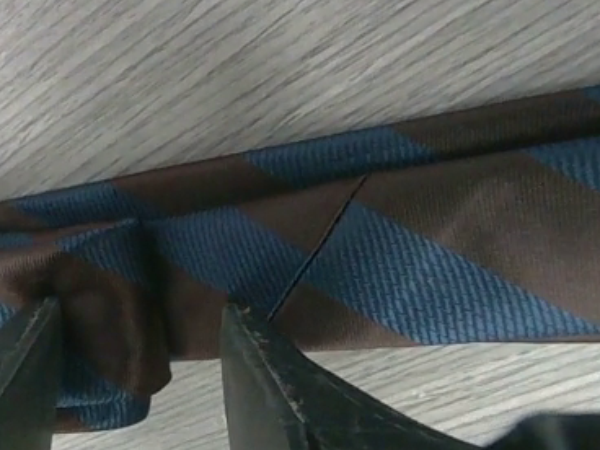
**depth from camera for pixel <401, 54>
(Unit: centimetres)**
13.6

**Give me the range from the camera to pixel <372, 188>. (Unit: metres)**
0.134

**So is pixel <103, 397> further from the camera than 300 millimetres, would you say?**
Nope.

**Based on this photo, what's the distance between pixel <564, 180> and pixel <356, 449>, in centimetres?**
7.0

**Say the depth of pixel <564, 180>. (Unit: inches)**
5.0

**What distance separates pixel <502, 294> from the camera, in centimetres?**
13.4

